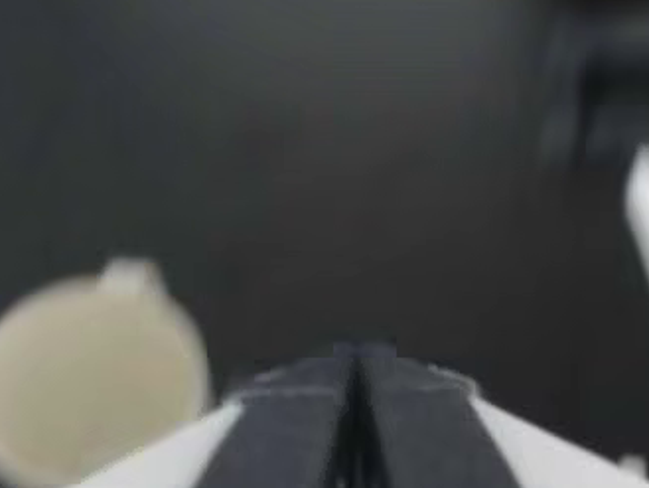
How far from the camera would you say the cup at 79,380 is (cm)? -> The camera is 40.6 centimeters from the cup at 79,380.
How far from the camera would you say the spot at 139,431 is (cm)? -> The camera is 41.2 centimeters from the spot at 139,431.
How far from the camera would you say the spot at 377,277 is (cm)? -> The camera is 44.3 centimeters from the spot at 377,277.
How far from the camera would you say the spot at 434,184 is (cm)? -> The camera is 46.4 centimeters from the spot at 434,184.
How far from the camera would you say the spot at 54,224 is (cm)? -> The camera is 47.4 centimeters from the spot at 54,224.
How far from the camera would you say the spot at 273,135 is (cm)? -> The camera is 48.8 centimeters from the spot at 273,135.
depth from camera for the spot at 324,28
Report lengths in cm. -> It's 52.0 centimeters away.
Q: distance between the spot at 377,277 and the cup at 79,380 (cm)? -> It's about 10.9 centimeters.
